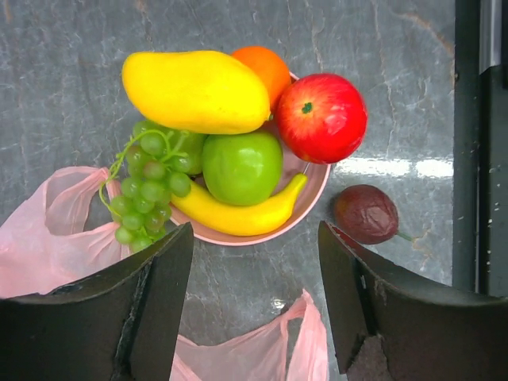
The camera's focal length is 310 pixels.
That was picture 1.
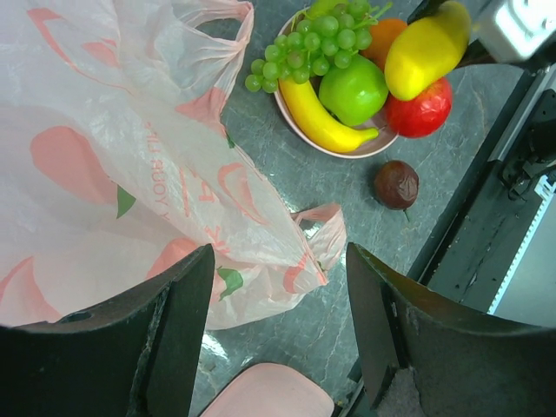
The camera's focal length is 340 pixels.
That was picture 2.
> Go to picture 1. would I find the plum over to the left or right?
Right.
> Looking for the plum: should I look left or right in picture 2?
Right.
